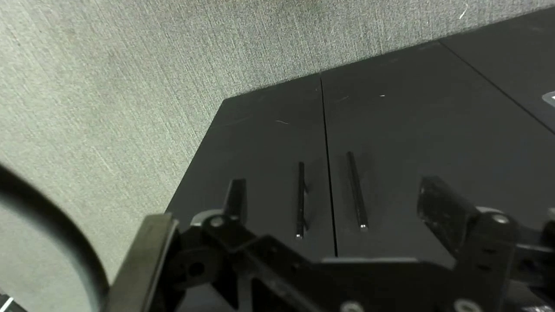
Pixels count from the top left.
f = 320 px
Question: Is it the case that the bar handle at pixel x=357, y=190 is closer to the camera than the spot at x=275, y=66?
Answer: yes

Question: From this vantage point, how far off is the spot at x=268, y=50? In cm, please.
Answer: 105.5

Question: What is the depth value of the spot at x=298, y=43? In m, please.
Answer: 1.032

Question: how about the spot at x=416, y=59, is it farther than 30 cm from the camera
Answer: yes

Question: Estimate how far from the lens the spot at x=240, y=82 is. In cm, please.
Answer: 112.5

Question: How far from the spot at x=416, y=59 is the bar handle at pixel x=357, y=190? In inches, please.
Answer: 21.6

